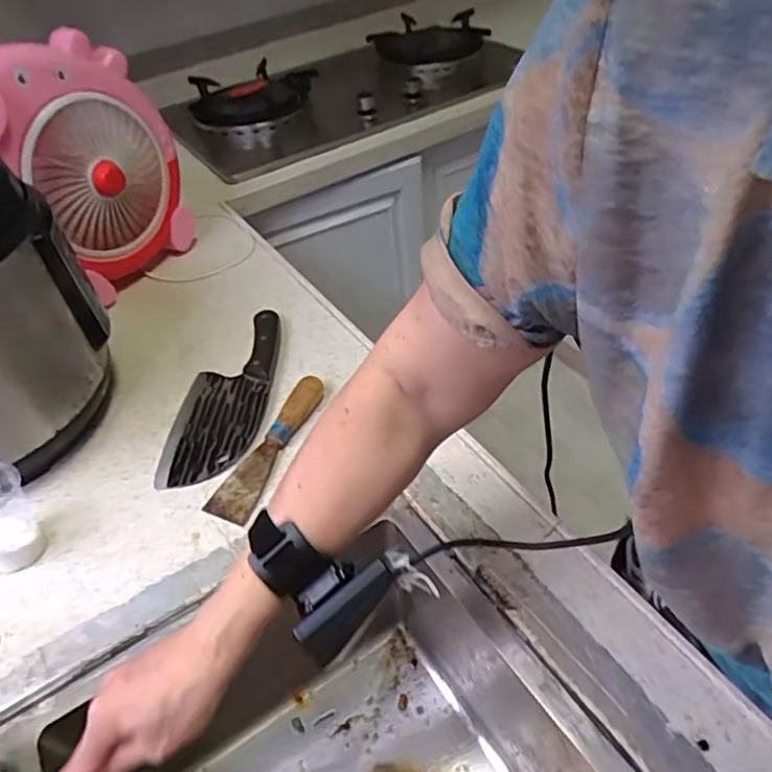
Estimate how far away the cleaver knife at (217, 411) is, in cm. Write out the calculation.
Edges: (270, 310), (181, 487)
Actual size across the line of sight: about 21.5 cm
Apparent size = sqrt((270 - 181)^2 + (487 - 310)^2) = 198 px
Focal length: about 620 px
Distance = focal length * actual size / apparent size = 620 * 21.5 / 198 = 67.3 cm
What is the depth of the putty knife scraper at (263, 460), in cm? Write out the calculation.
Edges: (324, 384), (221, 519)
Actual size across the line of sight: about 16.5 cm
Apparent size = sqrt((324 - 221)^2 + (519 - 384)^2) = 170 px
Distance = focal length * actual size / apparent size = 620 * 16.5 / 170 = 60.2 cm
